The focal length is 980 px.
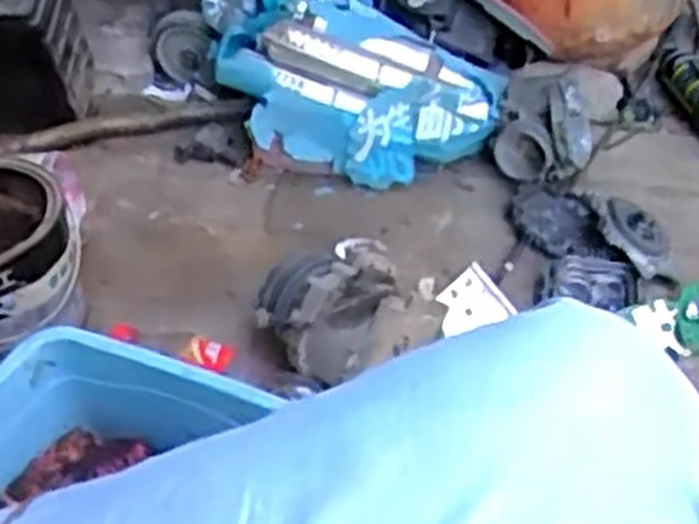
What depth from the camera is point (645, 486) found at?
358mm

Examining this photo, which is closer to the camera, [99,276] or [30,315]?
[30,315]

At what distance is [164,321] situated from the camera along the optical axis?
100.3 centimetres

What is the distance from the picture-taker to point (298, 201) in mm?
1149

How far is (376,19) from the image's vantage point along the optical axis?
1.154 meters

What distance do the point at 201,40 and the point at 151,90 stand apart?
0.096 m

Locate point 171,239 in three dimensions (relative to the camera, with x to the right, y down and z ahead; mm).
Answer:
(-198, -25, 1105)

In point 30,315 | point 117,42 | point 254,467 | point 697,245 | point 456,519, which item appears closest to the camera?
point 456,519

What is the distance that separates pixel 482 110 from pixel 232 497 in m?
0.807

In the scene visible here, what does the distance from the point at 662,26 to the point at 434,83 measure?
33.8 cm

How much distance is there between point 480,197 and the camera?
1132 mm

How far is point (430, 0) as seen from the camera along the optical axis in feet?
3.806

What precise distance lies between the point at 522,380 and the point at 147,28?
1.121m

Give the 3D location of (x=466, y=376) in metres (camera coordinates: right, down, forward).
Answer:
(0.044, 0.043, 0.367)

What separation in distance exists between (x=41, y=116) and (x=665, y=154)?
30.08 inches

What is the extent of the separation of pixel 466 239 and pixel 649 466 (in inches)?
29.49

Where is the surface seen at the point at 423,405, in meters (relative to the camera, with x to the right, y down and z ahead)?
(0.028, 0.053, 0.364)

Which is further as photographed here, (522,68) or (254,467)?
(522,68)

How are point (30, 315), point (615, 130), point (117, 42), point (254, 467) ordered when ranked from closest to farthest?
point (254, 467) < point (30, 315) < point (615, 130) < point (117, 42)

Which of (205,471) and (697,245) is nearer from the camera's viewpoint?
(205,471)

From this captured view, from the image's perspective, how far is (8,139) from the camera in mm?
1224

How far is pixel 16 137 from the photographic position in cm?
122.2

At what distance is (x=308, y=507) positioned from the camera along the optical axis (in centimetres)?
36.2
